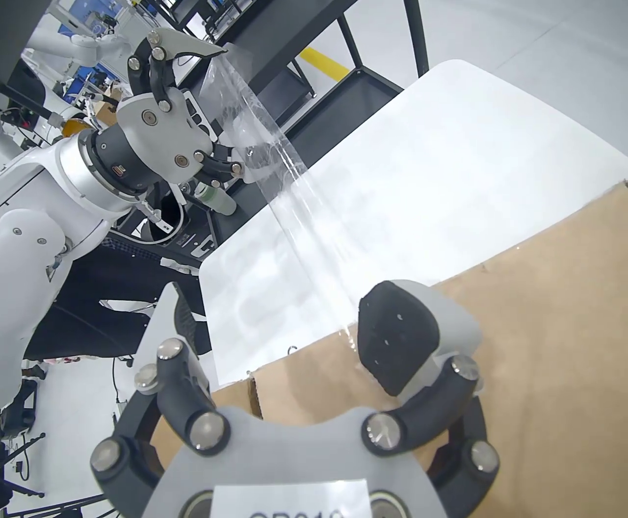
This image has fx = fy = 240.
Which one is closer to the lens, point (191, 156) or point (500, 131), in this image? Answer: Point (191, 156).
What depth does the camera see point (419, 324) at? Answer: Approx. 7.9 cm.
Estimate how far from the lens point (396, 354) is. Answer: Approx. 8.7 cm.
